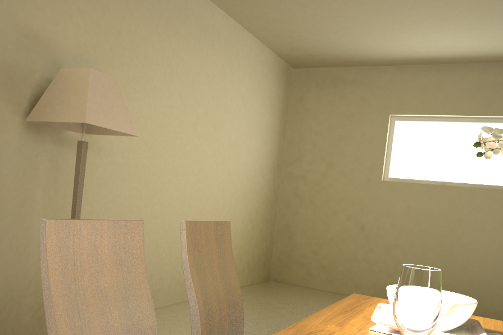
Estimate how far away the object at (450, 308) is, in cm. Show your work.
Edge pixels: (387, 295), (477, 305)
Real size: about 25.2 cm
Apparent size = sqrt((477 - 387)^2 + (305 - 295)^2) = 91 px
Focal length: about 500 px
Distance from the camera = focal length * real size / apparent size = 500 * 25.2 / 91 = 138.5 cm
